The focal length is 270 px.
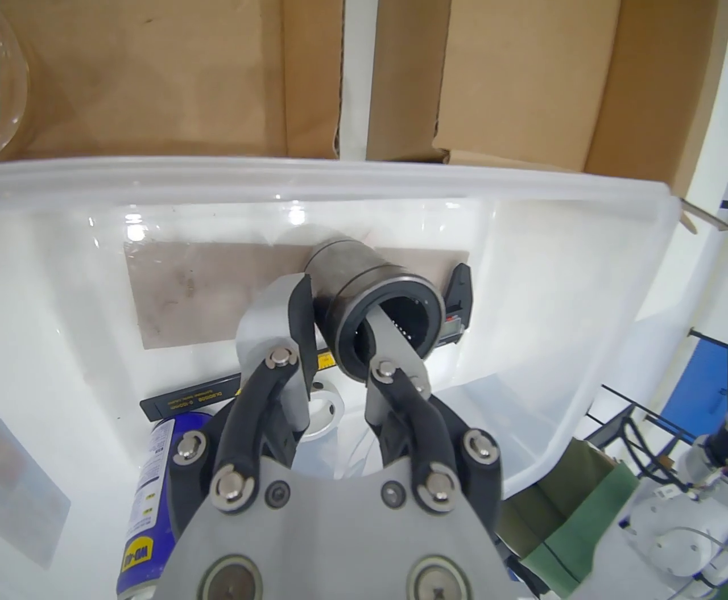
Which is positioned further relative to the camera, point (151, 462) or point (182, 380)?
point (182, 380)

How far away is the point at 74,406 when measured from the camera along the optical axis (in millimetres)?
142

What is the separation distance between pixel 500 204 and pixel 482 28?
10.9 cm

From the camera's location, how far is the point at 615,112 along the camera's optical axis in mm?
189

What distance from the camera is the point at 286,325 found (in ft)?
0.336

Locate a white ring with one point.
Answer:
(326, 409)

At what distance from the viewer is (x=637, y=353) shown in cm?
216.3

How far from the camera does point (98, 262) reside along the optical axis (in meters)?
0.122

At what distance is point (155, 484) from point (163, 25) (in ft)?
0.669

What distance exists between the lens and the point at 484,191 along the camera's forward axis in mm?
72

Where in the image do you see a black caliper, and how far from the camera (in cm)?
(187,391), 16.0 cm

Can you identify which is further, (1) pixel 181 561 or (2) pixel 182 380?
(2) pixel 182 380

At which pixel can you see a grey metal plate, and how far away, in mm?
(199,295), 146 mm

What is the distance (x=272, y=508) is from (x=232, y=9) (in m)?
0.177

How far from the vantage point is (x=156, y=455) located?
0.467 feet

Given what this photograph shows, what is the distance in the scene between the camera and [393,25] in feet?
0.360

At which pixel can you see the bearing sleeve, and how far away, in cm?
(365, 283), 11.6 cm

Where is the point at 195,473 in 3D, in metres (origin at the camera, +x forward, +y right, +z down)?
(0.067, -0.038, 0.043)

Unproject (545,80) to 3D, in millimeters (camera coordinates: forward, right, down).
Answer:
(172, 137, -151)

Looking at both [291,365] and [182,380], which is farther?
[182,380]

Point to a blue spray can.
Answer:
(143, 511)

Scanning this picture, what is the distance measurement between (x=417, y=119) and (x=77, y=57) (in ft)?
0.446
